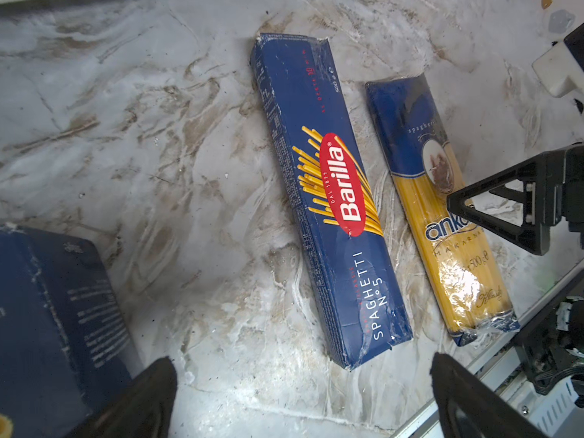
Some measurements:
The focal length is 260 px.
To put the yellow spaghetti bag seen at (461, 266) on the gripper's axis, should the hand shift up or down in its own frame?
down

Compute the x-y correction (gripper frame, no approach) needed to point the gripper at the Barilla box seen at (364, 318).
right: 4.7 centimeters; down: 6.9 centimeters

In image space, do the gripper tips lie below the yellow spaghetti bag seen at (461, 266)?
yes

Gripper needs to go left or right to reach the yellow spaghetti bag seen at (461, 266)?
right

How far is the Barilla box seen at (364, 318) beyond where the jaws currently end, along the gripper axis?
approx. 8.9 centimeters

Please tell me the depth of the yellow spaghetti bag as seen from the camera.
approx. 26.7 centimeters

